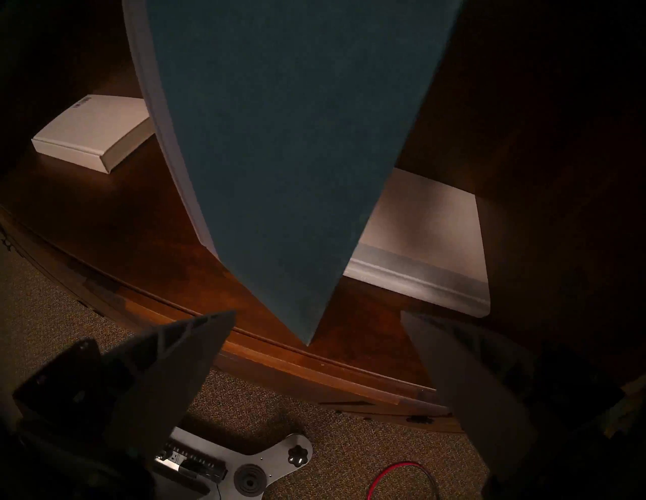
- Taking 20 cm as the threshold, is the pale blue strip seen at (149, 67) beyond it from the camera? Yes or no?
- no
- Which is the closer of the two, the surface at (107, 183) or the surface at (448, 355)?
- the surface at (448, 355)
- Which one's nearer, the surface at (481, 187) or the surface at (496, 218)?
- the surface at (496, 218)
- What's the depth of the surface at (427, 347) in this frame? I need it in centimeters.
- about 9 cm
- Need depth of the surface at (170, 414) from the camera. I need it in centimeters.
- about 7 cm
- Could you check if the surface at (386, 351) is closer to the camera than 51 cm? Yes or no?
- yes
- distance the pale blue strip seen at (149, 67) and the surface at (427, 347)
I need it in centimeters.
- about 19 cm
